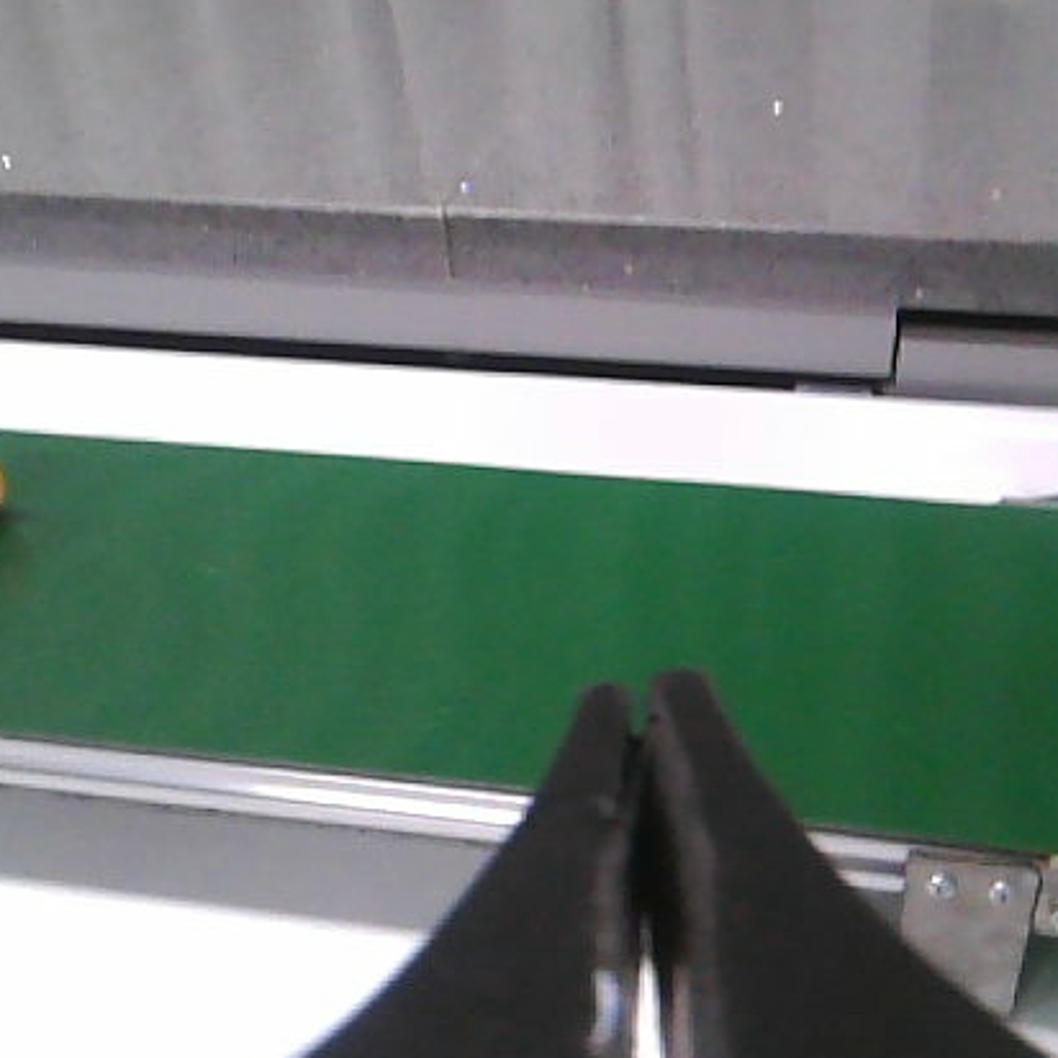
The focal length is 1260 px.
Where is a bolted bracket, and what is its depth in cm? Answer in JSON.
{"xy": [966, 902], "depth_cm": 33.9}
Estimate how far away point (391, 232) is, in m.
0.620
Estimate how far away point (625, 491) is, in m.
0.460
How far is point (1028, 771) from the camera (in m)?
0.352
